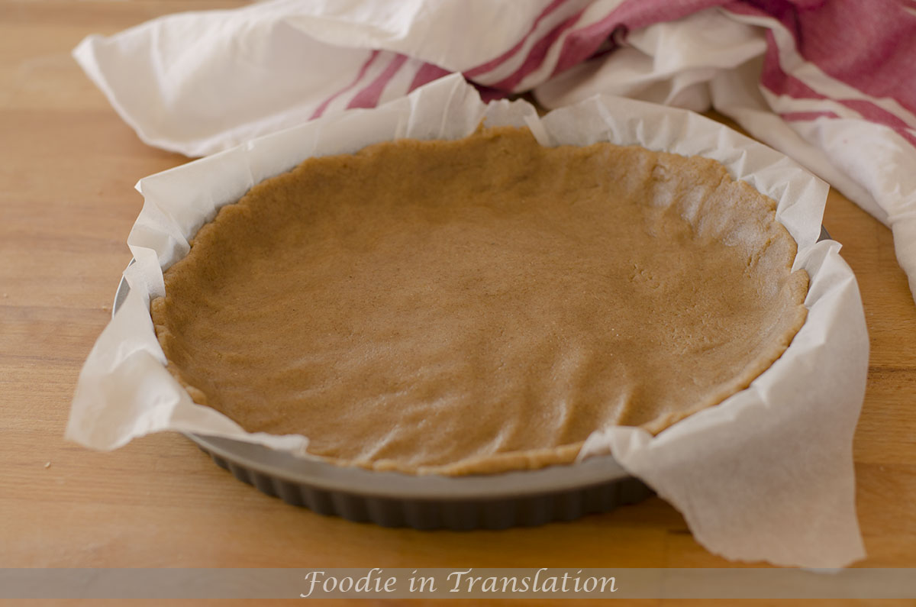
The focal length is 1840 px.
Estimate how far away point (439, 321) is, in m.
0.79
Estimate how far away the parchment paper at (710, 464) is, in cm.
70.2
